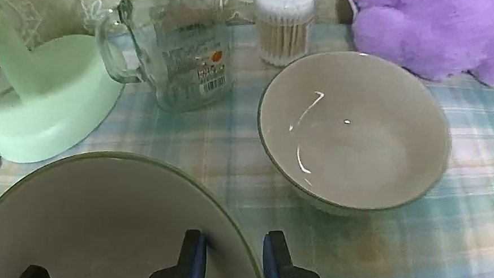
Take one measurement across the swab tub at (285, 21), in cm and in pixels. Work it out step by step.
Real span ≈ 5.1 cm
Edges: (254, 21), (312, 21)
Span in the image = 312 - 254 = 58 px
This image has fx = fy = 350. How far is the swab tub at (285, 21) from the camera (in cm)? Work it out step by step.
Distance = focal length · real span / span in the image = 350 · 5.1 / 58 = 30.8 cm
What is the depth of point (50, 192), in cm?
12.9
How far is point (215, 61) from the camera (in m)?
0.269
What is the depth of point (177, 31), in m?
0.236
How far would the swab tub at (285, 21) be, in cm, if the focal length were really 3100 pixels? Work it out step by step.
Distance = focal length · real span / span in the image = 3100 · 5.1 / 58 = 272.6 cm
